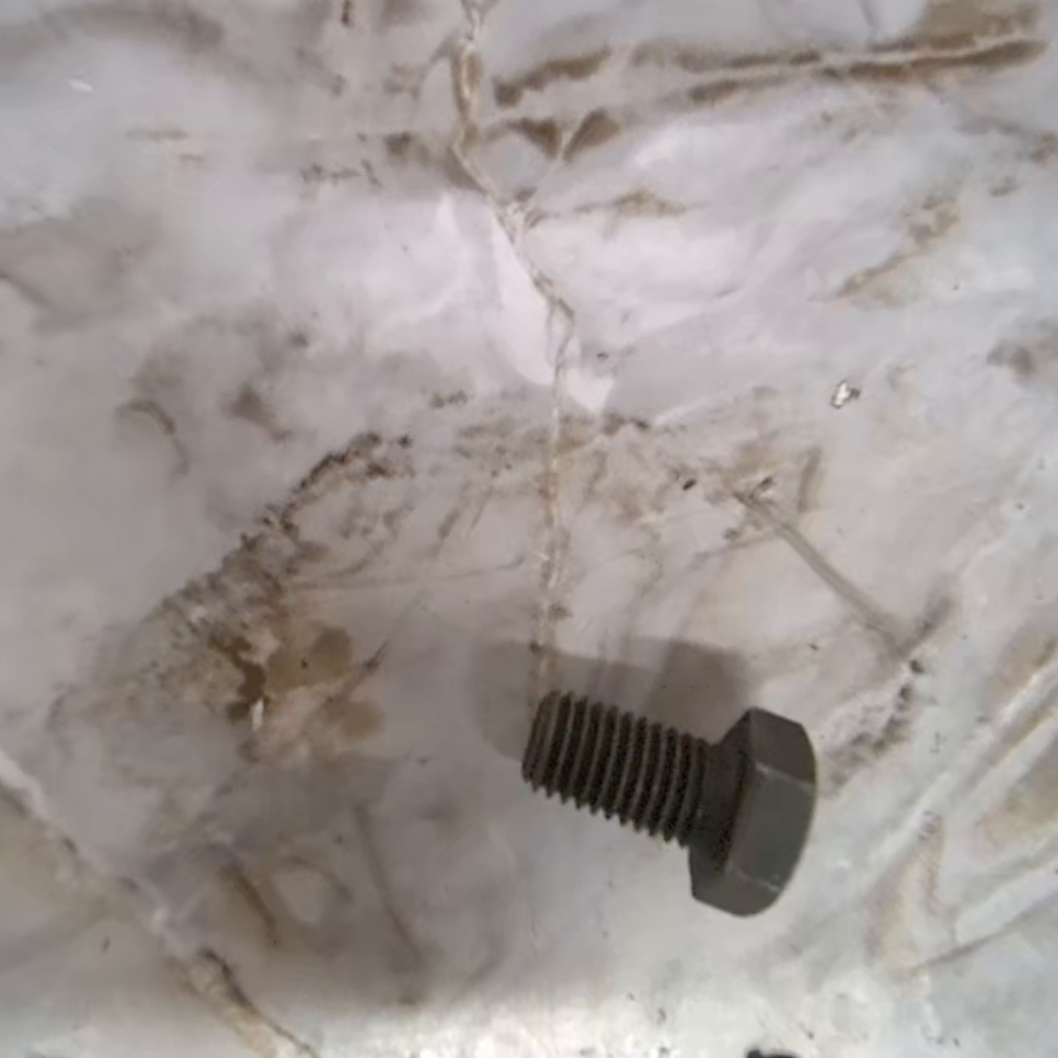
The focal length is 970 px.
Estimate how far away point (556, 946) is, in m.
0.135
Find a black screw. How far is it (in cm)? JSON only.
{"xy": [727, 796], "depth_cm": 12.1}
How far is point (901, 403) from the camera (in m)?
0.137
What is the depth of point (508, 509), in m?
0.133
